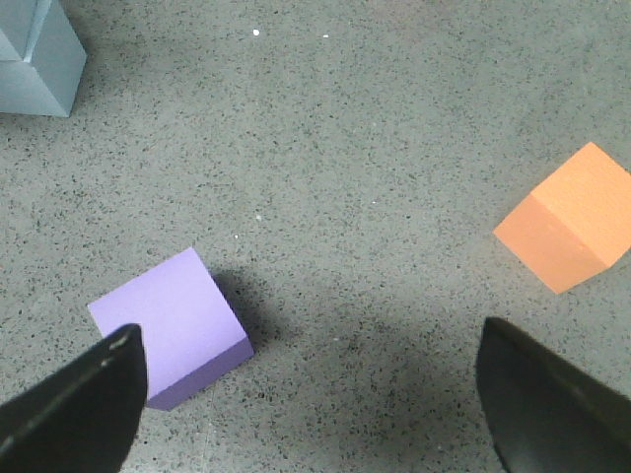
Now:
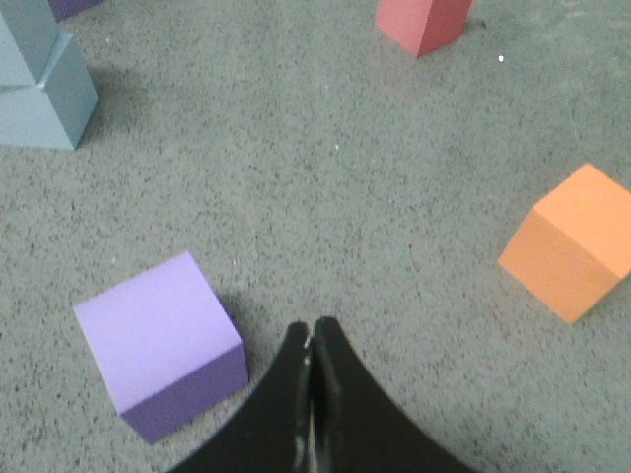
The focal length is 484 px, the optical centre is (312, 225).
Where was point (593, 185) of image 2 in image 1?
[592, 165]
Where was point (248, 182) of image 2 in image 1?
[248, 150]
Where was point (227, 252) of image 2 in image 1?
[229, 227]
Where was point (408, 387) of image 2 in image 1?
[401, 356]
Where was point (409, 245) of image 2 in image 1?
[407, 217]
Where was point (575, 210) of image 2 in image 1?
[572, 193]
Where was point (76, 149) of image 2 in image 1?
[70, 116]
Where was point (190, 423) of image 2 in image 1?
[203, 391]
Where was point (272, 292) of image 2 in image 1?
[274, 266]
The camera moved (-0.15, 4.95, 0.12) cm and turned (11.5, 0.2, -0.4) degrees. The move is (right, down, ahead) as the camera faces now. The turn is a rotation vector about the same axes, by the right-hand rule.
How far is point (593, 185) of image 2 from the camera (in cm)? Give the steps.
Same point in image 1: (592, 165)
Lens distortion: small
Corrected for the turn = (592, 165) rotated by (-11.5, -0.2, 0.4) degrees = (589, 264)
Disparity in y = 264 - 185 = 79 px
Pixels from centre = 264 - 225 = 39 px
Depth = (focal length × move down - pixels from centre × move ahead) / disparity = (484 × 4.95 - 39 × 0.12) / 79 = (2395.8 - 4.68) / 79 = 2391.12 / 79 = 30.3 cm
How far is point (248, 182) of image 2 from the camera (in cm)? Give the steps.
Same point in image 1: (248, 150)
Lens distortion: small
Corrected for the turn = (248, 150) rotated by (-11.5, -0.2, 0.4) degrees = (247, 247)
Disparity in y = 247 - 182 = 65 px
Pixels from centre = 247 - 225 = 22 px
Depth = (focal length × move down - pixels from centre × move ahead) / disparity = (484 × 4.95 - 22 × 0.12) / 65 = (2395.8 - 2.64) / 65 = 2393.16 / 65 = 36.8 cm
